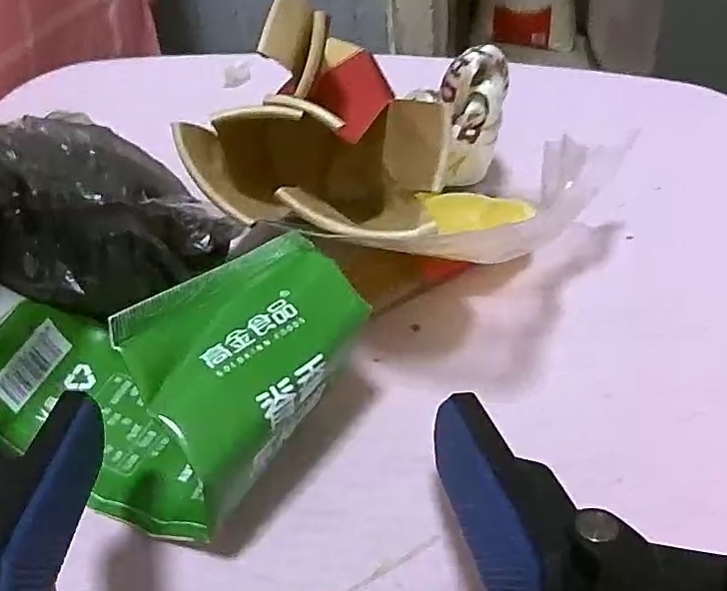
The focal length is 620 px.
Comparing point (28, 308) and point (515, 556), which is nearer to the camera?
point (515, 556)

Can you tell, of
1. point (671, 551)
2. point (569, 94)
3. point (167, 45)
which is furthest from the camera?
point (167, 45)

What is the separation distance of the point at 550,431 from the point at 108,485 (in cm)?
11.1

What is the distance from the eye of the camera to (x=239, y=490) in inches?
4.51

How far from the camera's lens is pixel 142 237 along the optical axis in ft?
0.458

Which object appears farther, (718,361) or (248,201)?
(718,361)

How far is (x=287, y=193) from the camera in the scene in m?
0.137

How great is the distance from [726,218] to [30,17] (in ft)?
1.355

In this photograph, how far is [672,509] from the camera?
5.18 inches

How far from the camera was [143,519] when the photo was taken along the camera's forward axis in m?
0.130

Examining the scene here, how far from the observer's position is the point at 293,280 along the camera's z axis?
0.129 m

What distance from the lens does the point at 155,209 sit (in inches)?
5.71

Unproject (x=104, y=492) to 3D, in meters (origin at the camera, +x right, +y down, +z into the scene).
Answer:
(-0.061, 0.049, 0.134)

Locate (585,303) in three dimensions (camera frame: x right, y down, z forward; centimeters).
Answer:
(6.9, 0.4, 18.2)

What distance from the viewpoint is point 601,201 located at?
0.714ft

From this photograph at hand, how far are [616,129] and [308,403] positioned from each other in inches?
7.97

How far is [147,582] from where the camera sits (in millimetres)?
123

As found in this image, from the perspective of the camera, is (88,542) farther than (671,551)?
Yes

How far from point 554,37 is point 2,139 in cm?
145.1

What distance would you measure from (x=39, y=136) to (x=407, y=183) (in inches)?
3.96

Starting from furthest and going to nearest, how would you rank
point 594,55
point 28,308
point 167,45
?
point 594,55 → point 167,45 → point 28,308

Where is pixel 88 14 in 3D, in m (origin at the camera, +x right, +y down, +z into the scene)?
(-0.205, -0.214, 0.398)

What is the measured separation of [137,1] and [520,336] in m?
0.449
